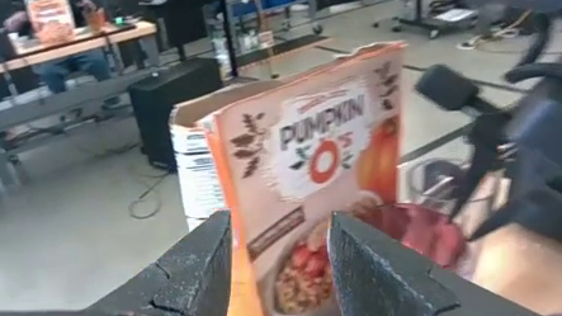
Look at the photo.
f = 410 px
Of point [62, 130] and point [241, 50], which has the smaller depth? That would be point [62, 130].
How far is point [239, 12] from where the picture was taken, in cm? It's 391cm away.
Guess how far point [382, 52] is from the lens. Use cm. It's 37cm away.
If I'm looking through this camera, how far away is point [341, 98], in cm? Depth: 35cm.
